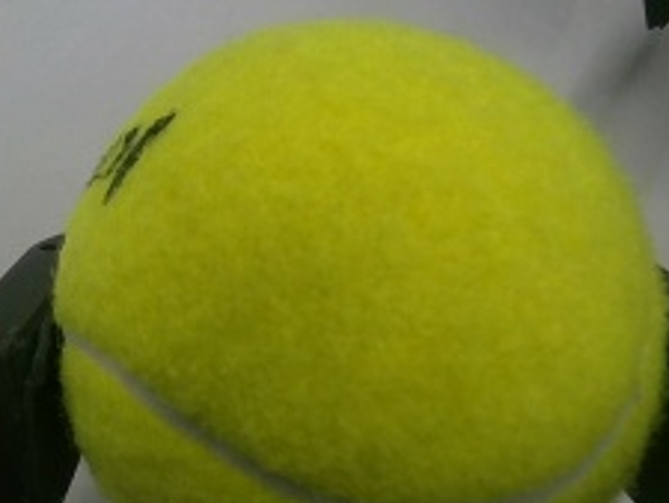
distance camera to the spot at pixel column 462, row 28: 225 mm
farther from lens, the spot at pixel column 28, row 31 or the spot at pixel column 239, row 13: the spot at pixel column 239, row 13
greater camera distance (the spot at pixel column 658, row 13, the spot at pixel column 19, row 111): the spot at pixel column 658, row 13
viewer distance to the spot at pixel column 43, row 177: 156 mm
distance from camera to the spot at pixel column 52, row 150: 160 mm
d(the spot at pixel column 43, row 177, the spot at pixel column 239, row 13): 81 mm
